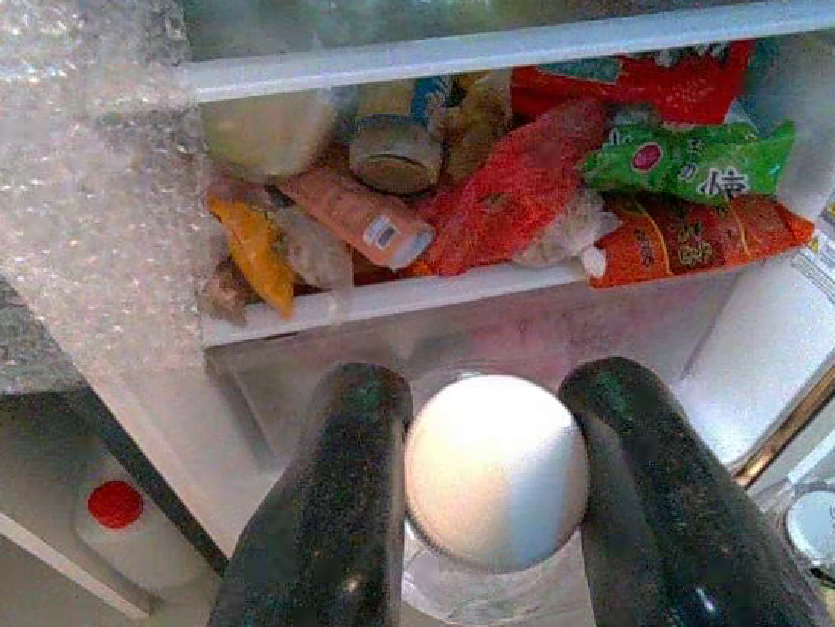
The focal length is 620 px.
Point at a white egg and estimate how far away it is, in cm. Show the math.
Position in the image: (494, 453)
Edges: (496, 376), (496, 569)
Apparent size = 569 - 376 = 193 px
Physical size: about 2.7 cm
Distance from the camera = focal length * physical size / apparent size = 620 * 2.7 / 193 = 8.7 cm
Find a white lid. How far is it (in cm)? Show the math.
Position in the image: (820, 522)
Edges: (812, 493), (831, 559)
Apparent size = sqrt((831 - 812)^2 + (559 - 493)^2) = 69 px
Physical size: about 6.1 cm
Distance from the camera = focal length * physical size / apparent size = 620 * 6.1 / 69 = 54.8 cm
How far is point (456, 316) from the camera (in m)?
0.567
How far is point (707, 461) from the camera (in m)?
0.071
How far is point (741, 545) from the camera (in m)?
0.061
